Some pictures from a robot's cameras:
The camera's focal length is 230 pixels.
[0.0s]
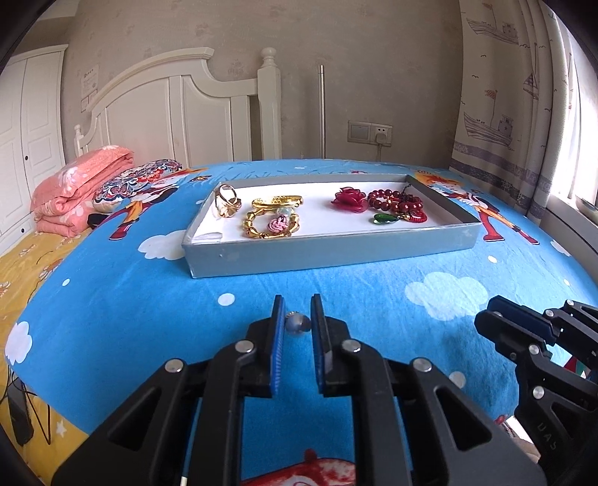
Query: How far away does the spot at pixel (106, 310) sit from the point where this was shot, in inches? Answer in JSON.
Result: {"value_in": 5}
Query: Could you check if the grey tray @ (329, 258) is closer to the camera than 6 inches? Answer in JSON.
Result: {"value": false}
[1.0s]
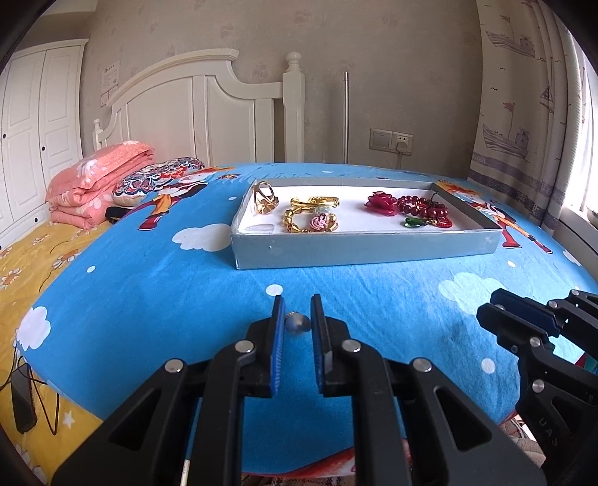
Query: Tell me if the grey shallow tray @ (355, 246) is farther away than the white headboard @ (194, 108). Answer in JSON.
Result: {"value": false}
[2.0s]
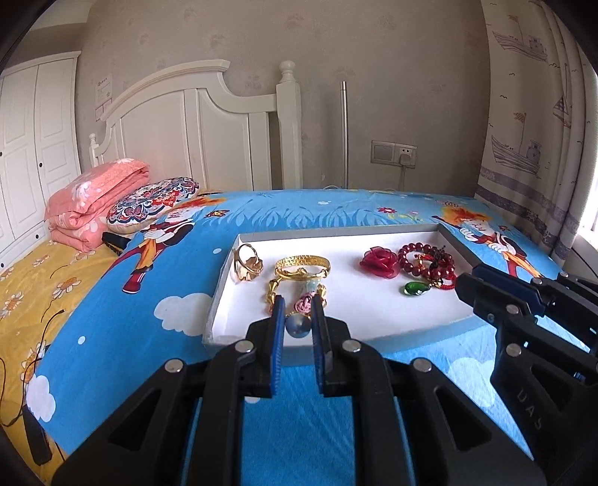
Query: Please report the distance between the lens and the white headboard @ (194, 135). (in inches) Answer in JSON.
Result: {"value_in": 34}
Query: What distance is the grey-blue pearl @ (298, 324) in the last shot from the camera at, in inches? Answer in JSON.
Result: {"value_in": 5}
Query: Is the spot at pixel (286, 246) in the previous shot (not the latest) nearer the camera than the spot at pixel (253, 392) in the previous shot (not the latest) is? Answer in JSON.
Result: {"value": false}
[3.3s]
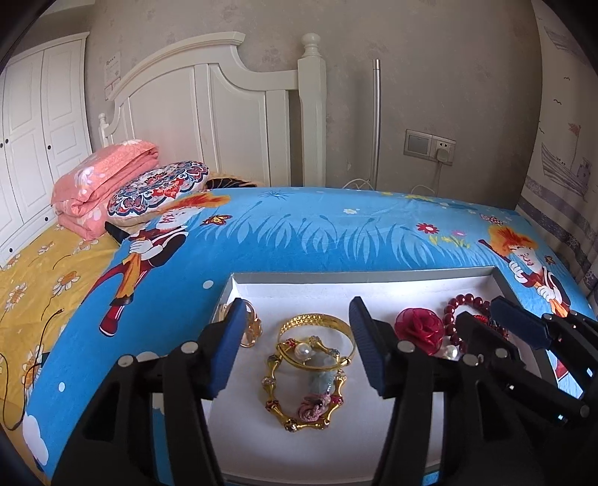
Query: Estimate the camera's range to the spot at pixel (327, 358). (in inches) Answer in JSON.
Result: {"value_in": 6}
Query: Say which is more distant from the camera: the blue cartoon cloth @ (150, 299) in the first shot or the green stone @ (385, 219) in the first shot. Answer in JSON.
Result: {"value": "green stone"}
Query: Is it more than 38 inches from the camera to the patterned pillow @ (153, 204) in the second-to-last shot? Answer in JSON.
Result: {"value": false}
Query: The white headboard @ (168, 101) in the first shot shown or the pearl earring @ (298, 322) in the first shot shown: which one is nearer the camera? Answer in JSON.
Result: {"value": "pearl earring"}
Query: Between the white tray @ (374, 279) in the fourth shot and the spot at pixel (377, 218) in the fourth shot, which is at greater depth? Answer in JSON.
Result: {"value": "spot at pixel (377, 218) in the fourth shot"}
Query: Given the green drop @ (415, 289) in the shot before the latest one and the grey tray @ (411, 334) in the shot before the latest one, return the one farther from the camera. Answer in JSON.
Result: {"value": "green drop"}
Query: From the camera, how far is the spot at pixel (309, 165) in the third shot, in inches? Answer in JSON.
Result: {"value_in": 34}
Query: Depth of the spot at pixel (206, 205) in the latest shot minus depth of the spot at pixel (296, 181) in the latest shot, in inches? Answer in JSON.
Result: {"value_in": -17}
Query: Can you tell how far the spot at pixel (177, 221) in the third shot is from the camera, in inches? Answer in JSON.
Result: {"value_in": 16}
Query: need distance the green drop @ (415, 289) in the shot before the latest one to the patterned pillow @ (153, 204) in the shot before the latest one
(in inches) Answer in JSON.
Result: {"value_in": 28}
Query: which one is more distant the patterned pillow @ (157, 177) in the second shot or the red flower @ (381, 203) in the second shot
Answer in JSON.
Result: {"value": "patterned pillow"}
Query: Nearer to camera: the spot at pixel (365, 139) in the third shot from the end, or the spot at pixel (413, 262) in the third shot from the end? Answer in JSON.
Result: {"value": "spot at pixel (413, 262) in the third shot from the end"}
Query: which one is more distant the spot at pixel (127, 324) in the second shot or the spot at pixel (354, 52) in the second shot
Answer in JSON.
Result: {"value": "spot at pixel (354, 52) in the second shot"}
